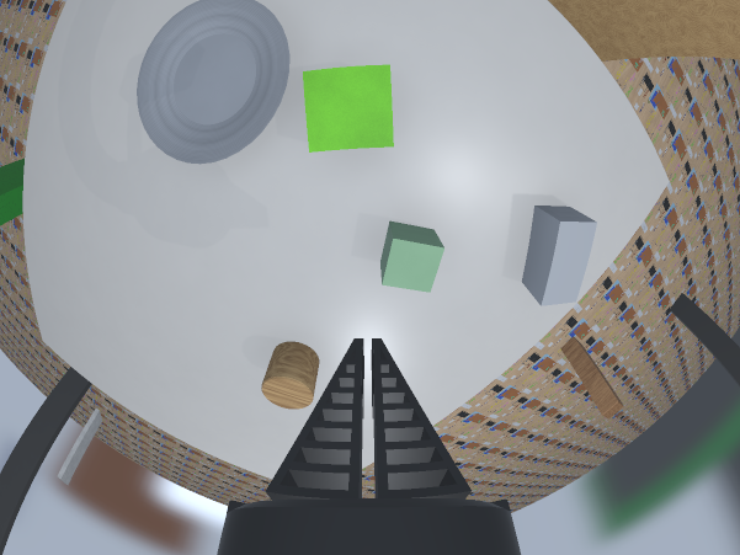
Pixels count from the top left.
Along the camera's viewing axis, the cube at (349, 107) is 15.8 cm out.
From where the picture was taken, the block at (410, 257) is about 22.3 cm away.
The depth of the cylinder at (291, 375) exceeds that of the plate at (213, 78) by 9.4 cm.
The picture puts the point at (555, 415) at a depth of 164.8 cm.
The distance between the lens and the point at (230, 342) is 32.2 cm.
